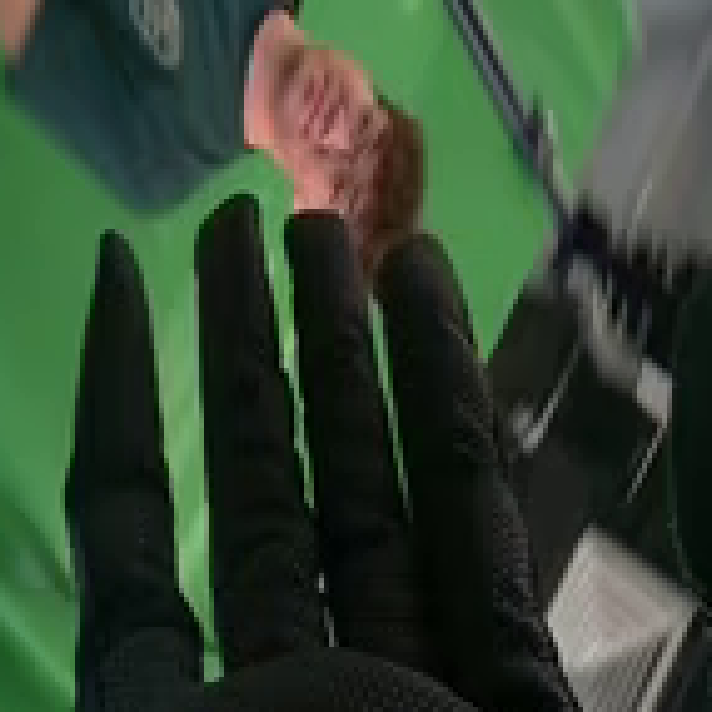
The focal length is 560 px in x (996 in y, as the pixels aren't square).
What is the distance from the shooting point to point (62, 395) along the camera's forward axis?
1.226m

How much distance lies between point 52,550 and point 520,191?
1.257m

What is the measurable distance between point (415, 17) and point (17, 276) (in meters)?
0.966

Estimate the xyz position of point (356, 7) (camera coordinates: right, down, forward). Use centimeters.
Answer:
(-0.2, -45.8, 133.0)

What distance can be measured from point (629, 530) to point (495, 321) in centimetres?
92.7

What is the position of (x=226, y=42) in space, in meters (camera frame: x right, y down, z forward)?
(-0.196, -0.265, 0.849)

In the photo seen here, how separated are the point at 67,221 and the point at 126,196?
428 millimetres

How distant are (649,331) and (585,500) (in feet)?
6.194

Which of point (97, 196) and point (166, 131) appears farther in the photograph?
point (97, 196)

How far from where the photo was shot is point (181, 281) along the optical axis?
127.6cm

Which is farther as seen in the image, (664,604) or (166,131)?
(664,604)

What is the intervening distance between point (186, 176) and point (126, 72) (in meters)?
0.127

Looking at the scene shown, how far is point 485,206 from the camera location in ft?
4.842

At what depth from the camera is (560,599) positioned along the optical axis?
81.26 inches

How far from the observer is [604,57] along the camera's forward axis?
1.640 metres

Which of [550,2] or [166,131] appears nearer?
[166,131]

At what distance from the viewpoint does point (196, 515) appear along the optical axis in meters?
1.328

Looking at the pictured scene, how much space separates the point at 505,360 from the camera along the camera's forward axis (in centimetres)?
275.9

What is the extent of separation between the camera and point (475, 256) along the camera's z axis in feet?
4.839

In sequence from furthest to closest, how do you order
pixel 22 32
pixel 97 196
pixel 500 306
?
1. pixel 500 306
2. pixel 97 196
3. pixel 22 32

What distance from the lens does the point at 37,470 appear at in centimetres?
122.5

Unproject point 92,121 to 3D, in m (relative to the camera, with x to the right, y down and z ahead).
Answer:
(-0.372, -0.185, 0.783)

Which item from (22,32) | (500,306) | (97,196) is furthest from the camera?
(500,306)
